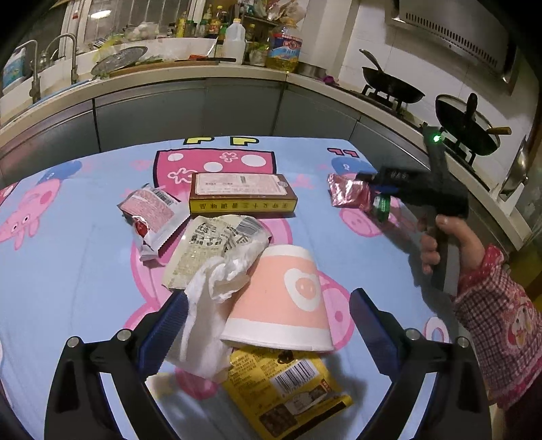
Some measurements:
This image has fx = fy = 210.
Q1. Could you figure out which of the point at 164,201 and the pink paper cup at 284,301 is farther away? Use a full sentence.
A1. Measured from the camera, the farther of the point at 164,201 and the pink paper cup at 284,301 is the point at 164,201.

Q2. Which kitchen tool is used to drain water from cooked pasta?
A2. A colander

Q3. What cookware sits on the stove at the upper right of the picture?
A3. Black pans

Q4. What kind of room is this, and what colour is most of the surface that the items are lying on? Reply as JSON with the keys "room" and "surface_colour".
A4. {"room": "kitchen", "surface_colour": "light blue"}

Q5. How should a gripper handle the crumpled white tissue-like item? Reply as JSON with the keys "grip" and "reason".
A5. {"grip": "pinch a raised fold gently", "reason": "it is thin and soft, so it could tear or slip"}

